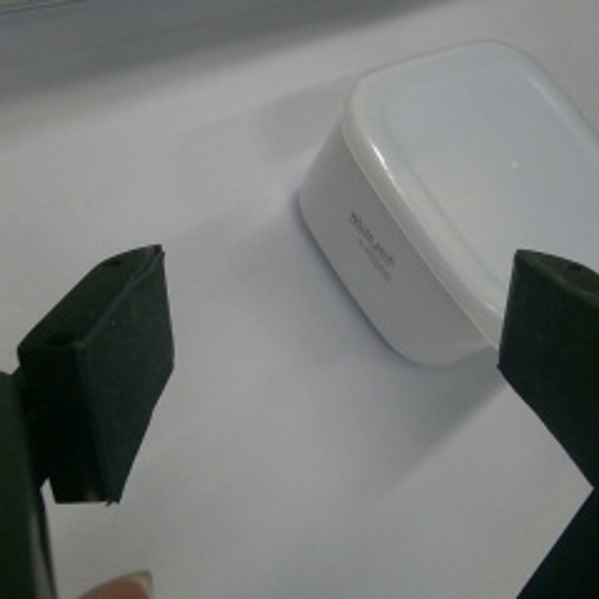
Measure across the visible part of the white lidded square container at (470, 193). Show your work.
True size ≈ 13.0 cm
Opposite edges: (335, 273), (581, 115)
Apparent size = √((581 − 335)² + (273 − 115)²) = 292 px
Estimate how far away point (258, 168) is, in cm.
24.3
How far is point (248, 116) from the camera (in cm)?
25.3
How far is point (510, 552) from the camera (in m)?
0.215
